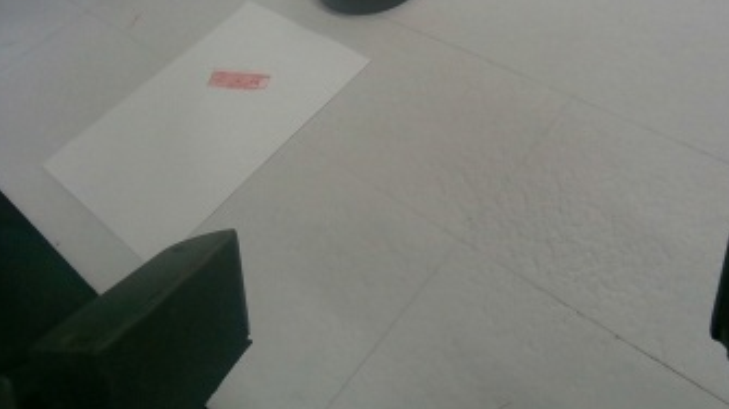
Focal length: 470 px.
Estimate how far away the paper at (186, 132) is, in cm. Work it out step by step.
Actual size ≈ 14.6 cm
Opposite edges: (98, 215), (301, 27)
Size in the image = √((301 − 98)² + (215 − 27)²) = 277 px
Depth = focal length × actual size ÷ size in the image = 470 × 14.6 ÷ 277 = 24.8 cm
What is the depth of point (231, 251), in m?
0.089
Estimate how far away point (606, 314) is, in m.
0.172
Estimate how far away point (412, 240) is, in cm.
19.7
